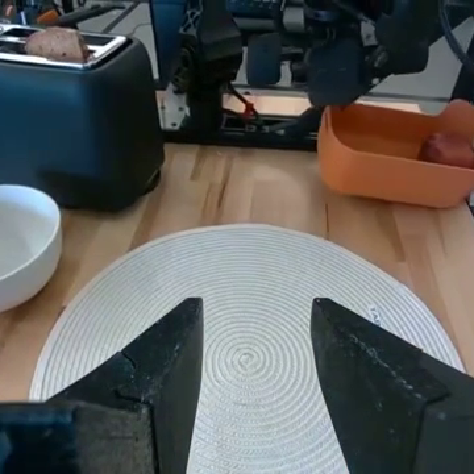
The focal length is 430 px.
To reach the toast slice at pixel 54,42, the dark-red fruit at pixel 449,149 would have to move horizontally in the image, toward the left.
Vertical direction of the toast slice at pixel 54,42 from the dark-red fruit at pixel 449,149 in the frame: up
